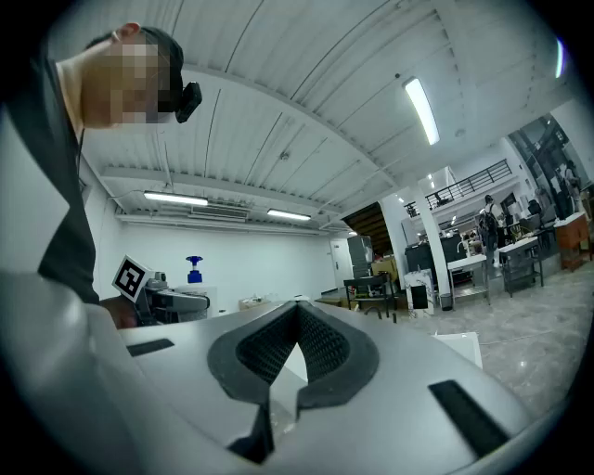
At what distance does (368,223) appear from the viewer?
422.1 cm

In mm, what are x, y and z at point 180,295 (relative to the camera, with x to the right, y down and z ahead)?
(-198, 111, 186)

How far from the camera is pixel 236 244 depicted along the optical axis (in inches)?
148.73

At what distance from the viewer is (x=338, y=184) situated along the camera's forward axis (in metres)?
2.99

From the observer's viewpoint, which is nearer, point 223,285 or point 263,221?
point 223,285

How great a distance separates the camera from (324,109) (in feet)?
4.42

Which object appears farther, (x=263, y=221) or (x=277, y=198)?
(x=263, y=221)

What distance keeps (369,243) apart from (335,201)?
5.317 ft

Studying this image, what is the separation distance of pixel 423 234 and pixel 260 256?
25.583ft

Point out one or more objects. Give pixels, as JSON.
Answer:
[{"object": "bottle", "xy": [192, 272]}]

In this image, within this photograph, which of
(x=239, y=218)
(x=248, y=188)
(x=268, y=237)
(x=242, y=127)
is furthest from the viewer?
(x=268, y=237)

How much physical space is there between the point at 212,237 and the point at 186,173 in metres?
1.96

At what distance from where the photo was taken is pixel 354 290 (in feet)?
12.89

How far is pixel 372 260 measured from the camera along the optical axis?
12.022 ft

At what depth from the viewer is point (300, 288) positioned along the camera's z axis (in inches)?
172.12

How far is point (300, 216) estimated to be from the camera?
352.8cm

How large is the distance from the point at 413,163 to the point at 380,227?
235.6 cm

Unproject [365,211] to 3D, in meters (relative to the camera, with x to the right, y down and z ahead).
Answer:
(2.102, -0.573, 4.023)
